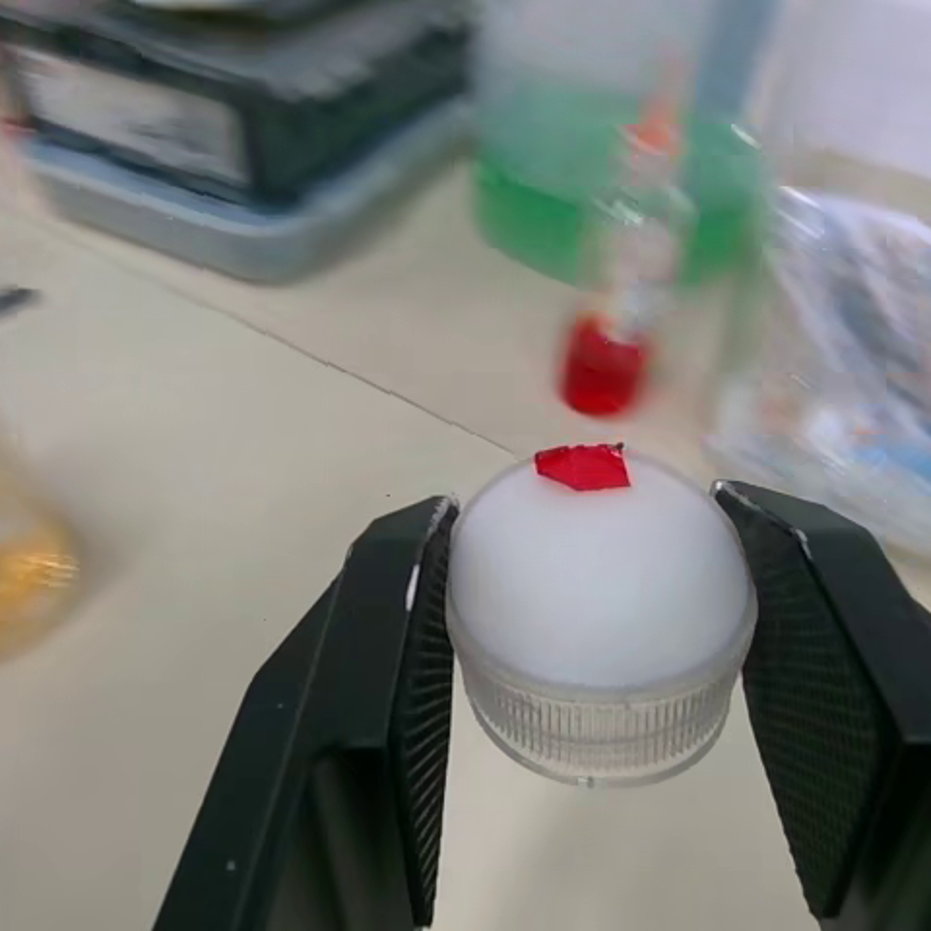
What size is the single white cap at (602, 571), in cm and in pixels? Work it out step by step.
Actual size ≈ 3.9 cm
Opposite edges: (602, 447), (602, 784)
Size in the image = 784 − 447 = 337 px
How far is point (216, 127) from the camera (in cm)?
34.3
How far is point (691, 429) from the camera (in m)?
0.327
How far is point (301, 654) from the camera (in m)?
0.067
